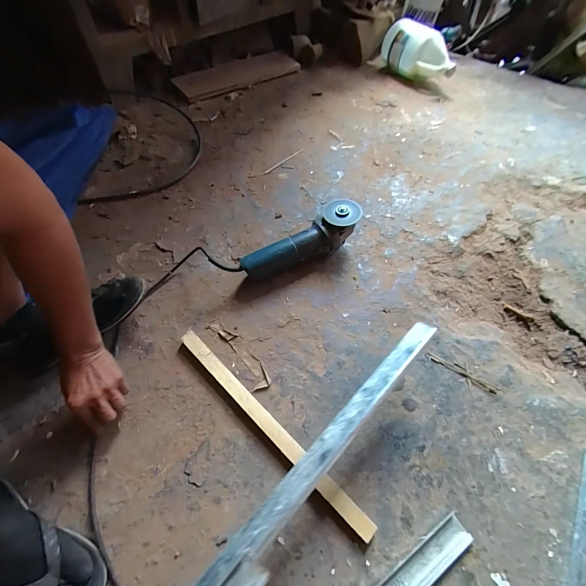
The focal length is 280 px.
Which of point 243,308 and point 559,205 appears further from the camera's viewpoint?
point 559,205

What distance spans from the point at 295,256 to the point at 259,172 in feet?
1.158

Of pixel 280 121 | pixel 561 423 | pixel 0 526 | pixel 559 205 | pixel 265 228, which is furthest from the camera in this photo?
pixel 280 121

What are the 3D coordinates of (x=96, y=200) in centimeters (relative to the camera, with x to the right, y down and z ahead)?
(-51.1, -23.9, 74.0)

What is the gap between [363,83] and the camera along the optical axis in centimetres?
110.3

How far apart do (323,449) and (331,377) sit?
0.491ft

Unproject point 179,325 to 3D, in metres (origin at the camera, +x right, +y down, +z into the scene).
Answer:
(-0.231, 0.066, 0.581)

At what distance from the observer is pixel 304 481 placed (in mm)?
376

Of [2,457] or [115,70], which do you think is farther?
[115,70]

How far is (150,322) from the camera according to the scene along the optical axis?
58.1cm

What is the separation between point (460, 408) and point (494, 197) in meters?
0.583

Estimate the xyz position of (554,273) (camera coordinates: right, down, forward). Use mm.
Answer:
(611, -45, 664)

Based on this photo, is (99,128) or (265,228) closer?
(265,228)

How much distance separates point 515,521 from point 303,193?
2.552ft

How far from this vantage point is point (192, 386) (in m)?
0.517

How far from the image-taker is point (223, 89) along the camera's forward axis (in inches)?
40.46

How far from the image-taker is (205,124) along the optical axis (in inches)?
37.47

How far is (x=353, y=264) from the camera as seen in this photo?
0.654 meters

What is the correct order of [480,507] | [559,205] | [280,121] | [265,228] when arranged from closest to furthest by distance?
[480,507], [265,228], [559,205], [280,121]

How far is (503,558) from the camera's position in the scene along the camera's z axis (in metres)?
0.419

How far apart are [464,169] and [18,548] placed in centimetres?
116.6

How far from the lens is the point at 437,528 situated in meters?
0.429

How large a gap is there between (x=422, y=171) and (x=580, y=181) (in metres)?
0.456
